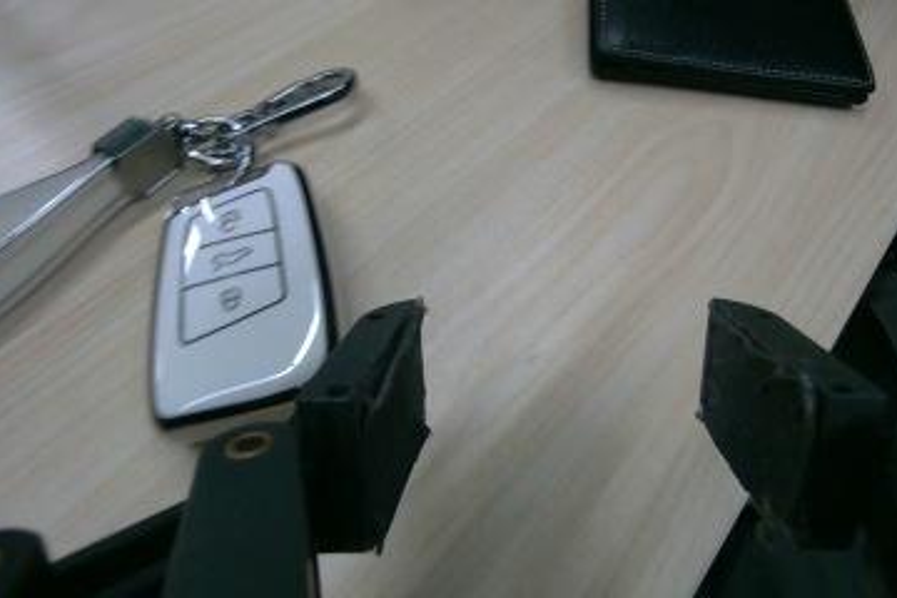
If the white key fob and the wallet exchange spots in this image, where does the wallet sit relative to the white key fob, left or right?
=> left
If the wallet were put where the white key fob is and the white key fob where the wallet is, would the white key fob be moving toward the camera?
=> no
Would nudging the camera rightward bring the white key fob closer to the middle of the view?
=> no
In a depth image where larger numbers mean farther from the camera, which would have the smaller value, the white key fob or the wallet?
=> the white key fob
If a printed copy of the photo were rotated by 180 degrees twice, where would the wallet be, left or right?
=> right
